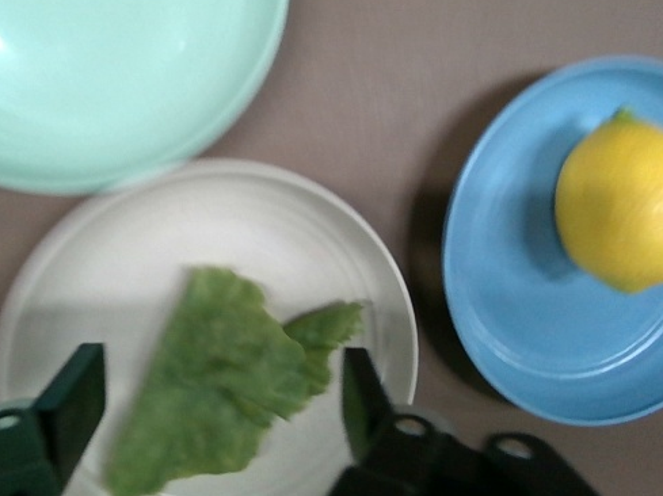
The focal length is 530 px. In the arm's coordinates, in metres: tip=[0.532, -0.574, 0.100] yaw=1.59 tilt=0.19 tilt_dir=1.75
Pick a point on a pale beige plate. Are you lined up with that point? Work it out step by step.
Pale beige plate: pixel (132, 260)
Where the gripper would land: (200, 301)
Gap right in the picture ≈ -0.032 m
Gap up in the picture ≈ 0.021 m
Picture right, in the arm's axes = (cos(yaw), sin(yaw)) = (cos(1.59), sin(1.59)) = (-0.019, 1.000)
Picture up, in the arm's axes = (-sin(yaw), cos(yaw)) = (-1.000, -0.019)
Move = gap right × picture right + gap up × picture up = -0.032 × (-0.019, 1.000) + 0.021 × (-1.000, -0.019) = (-0.020, -0.032) m
New position = tip + move = (0.532, -0.574) + (-0.020, -0.032) = (0.512, -0.606) m
Length of the move = √((-0.020)² + (-0.032)²) = 0.038 m
Lined up (within 0.02 m)? 0.038 ≥ 0.02, so no
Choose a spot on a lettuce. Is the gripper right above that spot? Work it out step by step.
Lettuce: pixel (205, 396)
Where the gripper would land: (200, 301)
Gap right in the picture ≈ 0.000 m
Gap up in the picture ≈ -0.045 m
Picture right, in the arm's axes = (cos(yaw), sin(yaw)) = (cos(1.59), sin(1.59)) = (-0.019, 1.000)
Picture up, in the arm's axes = (-sin(yaw), cos(yaw)) = (-1.000, -0.019)
Move = gap right × picture right + gap up × picture up = 0.000 × (-0.019, 1.000) + (-0.045) × (-1.000, -0.019) = (0.045, 0.001) m
New position = tip + move = (0.532, -0.574) + (0.045, 0.001) = (0.577, -0.573) m
Length of the move = √(0.045² + 0.001²) = 0.045 m
Lined up (within 0.02 m)? 0.045 ≥ 0.02, so no
